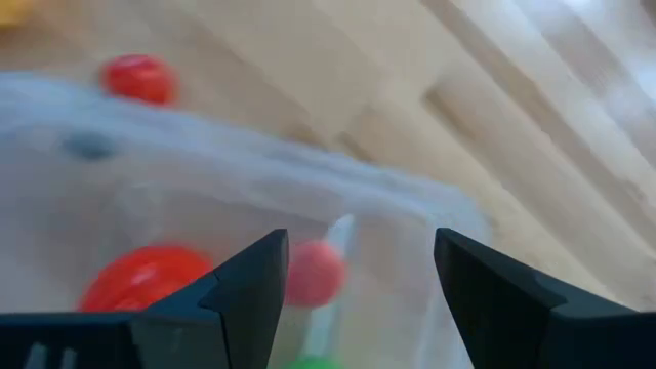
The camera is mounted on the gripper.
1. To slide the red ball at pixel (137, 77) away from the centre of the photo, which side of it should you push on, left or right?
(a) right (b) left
a
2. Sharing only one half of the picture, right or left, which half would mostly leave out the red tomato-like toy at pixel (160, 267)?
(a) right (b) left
a
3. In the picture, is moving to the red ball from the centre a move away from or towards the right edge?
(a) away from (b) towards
a
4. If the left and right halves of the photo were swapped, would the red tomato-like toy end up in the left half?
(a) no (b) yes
a
